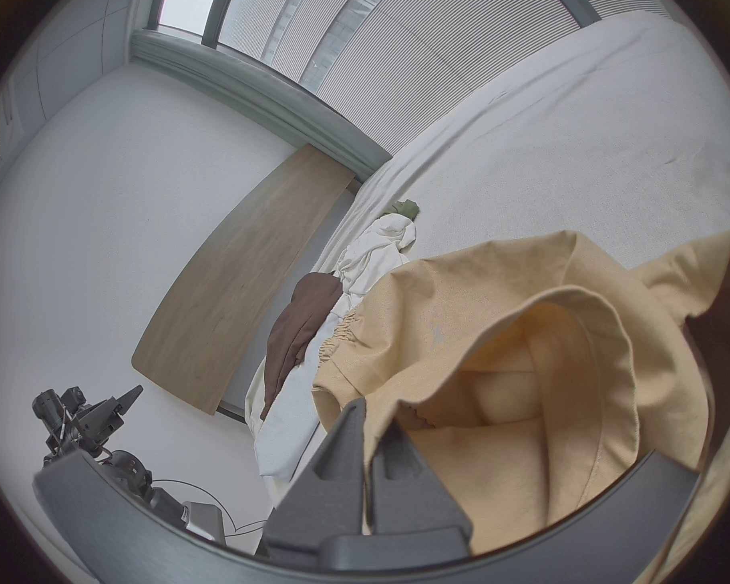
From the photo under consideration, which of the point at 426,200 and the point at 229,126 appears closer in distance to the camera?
the point at 426,200

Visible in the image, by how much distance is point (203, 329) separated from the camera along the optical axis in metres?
0.67

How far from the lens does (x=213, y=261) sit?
74.3 centimetres

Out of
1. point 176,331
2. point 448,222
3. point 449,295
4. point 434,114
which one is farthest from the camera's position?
point 434,114

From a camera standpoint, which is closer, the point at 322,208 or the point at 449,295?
the point at 449,295

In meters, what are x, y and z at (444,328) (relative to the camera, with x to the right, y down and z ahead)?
(0.064, 0.029, 0.160)

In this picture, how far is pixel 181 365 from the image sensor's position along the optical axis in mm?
594

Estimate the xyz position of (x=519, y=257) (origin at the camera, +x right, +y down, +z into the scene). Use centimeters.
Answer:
(9.6, -2.1, 11.0)

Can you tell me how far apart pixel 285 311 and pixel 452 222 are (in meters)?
0.45

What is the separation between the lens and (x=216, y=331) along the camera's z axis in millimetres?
694

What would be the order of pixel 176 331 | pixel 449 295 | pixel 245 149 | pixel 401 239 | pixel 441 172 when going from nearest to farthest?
pixel 449 295 < pixel 401 239 < pixel 441 172 < pixel 176 331 < pixel 245 149

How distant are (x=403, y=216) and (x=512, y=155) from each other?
0.704 ft

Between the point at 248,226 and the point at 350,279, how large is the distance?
75.4 centimetres

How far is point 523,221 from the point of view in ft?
0.57

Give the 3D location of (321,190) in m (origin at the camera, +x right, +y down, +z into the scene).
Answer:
(-0.249, -0.575, 1.099)

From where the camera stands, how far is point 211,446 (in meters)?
0.62

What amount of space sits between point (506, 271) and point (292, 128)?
1.46 m

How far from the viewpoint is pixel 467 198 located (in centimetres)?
27.6

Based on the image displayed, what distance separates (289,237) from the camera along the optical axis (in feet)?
3.09

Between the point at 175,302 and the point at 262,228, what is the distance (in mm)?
497

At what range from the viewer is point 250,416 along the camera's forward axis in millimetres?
576

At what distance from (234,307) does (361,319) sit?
2.503 feet
